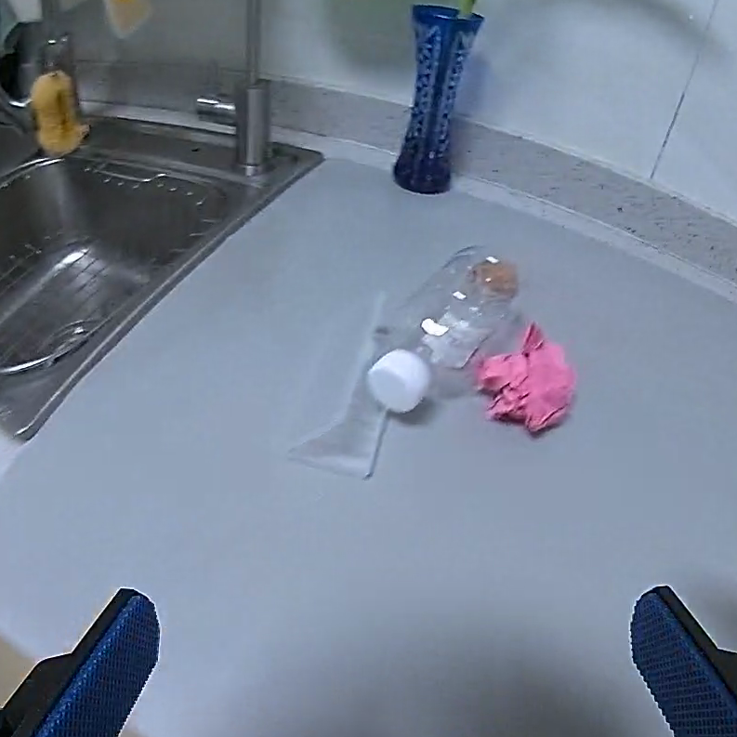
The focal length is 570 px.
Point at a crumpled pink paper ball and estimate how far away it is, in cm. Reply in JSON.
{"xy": [531, 381], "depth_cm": 32.3}
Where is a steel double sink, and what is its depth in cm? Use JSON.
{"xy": [18, 244], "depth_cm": 53.3}
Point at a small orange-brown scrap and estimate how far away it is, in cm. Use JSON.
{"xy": [495, 269], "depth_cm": 41.9}
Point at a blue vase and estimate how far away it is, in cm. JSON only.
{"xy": [435, 97], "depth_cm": 42.4}
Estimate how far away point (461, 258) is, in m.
0.44
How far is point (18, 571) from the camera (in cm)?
24.5
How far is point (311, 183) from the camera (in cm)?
48.9
